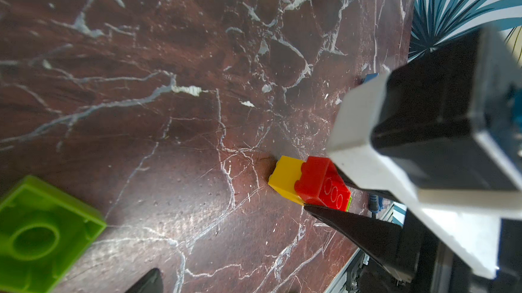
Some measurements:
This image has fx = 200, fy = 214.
The square lime-green brick @ (39, 227) appears at a camera distance of 8.3 cm.
The gripper, to aim squarely at the square lime-green brick @ (39, 227), must move in the image up.
Centering the tool tip on the yellow brick @ (286, 174) calls for a sideways translation of 2.4 cm to the right.
To be in line with the square lime-green brick @ (39, 227), the fingertips should slide 9.2 cm to the left.
